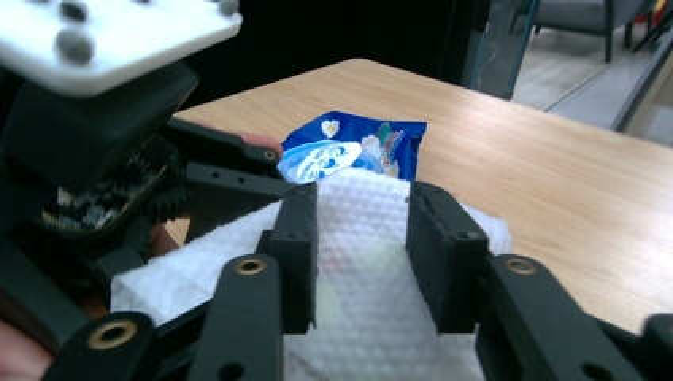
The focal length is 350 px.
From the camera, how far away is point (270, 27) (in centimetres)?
119.4

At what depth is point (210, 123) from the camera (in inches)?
18.27

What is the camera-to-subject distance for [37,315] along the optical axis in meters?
0.08

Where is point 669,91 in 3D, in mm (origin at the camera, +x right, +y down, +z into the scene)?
(1161, -345, 1196)

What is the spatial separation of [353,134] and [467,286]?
0.28 meters

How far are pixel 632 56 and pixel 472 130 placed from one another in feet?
10.49

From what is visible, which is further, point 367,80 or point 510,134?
point 367,80

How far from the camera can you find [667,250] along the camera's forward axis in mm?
267

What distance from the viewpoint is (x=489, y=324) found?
0.219 feet

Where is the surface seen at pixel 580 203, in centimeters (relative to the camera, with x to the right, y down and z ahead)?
(22.4, 1.2, 31.3)

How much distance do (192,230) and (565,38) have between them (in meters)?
3.88

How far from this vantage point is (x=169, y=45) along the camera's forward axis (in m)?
0.08

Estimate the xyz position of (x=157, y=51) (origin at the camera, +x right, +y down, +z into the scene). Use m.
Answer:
(-0.038, -0.030, 0.074)

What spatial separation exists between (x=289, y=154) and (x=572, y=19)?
3.07 meters

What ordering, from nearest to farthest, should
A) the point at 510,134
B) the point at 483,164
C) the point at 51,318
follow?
the point at 51,318
the point at 483,164
the point at 510,134

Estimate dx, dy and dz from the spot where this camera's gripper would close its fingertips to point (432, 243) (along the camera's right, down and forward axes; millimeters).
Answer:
(13, 5, -34)

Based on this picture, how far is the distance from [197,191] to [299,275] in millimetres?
79

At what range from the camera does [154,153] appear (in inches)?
4.62

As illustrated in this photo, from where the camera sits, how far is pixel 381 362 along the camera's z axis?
82 mm

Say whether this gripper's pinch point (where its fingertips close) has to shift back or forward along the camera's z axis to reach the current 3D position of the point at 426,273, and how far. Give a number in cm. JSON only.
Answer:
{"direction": "back", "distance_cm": 3.0}

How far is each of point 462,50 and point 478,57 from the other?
0.14 meters

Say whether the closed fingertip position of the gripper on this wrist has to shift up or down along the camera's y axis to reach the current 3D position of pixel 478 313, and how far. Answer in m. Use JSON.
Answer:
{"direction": "down", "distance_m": 0.019}

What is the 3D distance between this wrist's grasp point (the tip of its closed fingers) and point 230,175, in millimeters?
59

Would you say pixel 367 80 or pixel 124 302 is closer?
pixel 124 302

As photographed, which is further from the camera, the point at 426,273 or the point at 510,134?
the point at 510,134

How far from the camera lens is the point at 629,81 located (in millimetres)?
2219

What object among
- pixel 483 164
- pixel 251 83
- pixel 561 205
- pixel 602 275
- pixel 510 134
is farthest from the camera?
pixel 251 83
